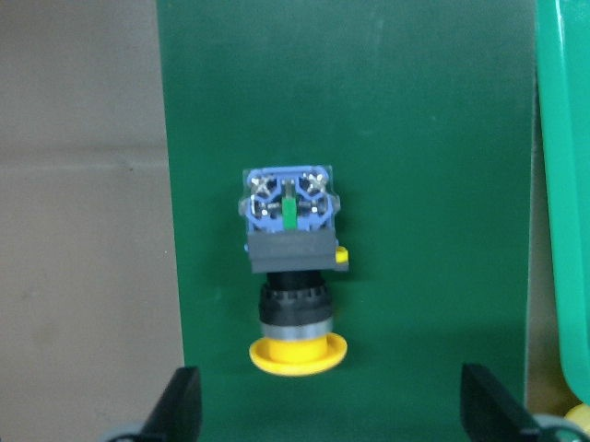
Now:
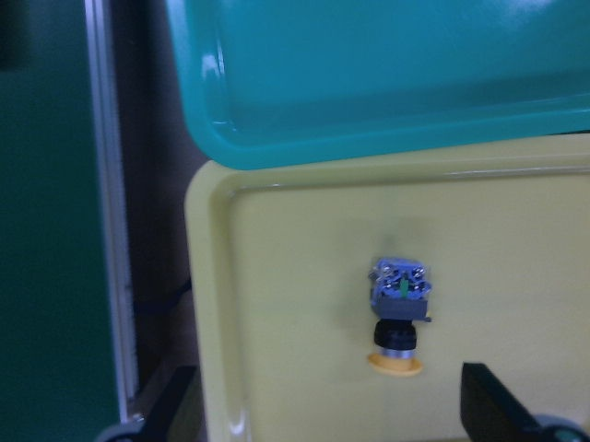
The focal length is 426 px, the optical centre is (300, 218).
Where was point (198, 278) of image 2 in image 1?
out of view
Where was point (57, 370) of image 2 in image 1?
out of view
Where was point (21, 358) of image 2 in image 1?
out of view
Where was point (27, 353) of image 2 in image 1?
out of view
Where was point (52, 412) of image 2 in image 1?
out of view
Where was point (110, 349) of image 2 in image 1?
out of view
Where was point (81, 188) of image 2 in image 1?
out of view
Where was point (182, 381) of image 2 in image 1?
on the gripper
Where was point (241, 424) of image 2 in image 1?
out of view
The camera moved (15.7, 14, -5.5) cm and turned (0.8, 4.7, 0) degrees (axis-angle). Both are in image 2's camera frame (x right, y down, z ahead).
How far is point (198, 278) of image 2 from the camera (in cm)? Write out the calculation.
In image 1: out of view, so can't triangulate
Estimated depth: about 25.6 cm
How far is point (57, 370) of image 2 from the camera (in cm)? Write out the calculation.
In image 1: out of view, so can't triangulate
Estimated depth: about 25.9 cm
